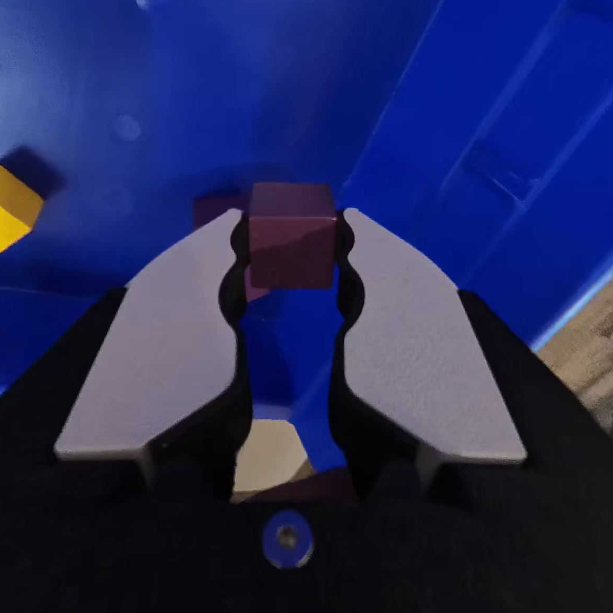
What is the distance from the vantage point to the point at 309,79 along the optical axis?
14.6 cm

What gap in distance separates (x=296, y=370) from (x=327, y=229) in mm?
106

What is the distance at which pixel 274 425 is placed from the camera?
1.047 feet

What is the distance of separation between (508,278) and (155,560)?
10.5 cm

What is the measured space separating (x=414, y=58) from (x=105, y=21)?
0.107 m

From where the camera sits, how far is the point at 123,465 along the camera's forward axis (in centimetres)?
6.4

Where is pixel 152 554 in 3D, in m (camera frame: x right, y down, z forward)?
(-0.018, 0.028, 0.052)

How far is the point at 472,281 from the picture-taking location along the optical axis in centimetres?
12.7

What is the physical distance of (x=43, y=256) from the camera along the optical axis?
0.173 m

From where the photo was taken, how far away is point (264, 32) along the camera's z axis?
0.432 ft

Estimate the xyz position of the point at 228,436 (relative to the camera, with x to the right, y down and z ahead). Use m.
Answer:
(-0.014, 0.022, 0.076)

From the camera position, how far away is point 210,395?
0.237ft

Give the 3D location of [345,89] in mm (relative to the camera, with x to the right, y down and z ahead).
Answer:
(15, -83, 151)

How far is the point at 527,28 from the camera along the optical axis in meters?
0.109

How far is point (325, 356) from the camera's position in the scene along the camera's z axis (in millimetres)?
190
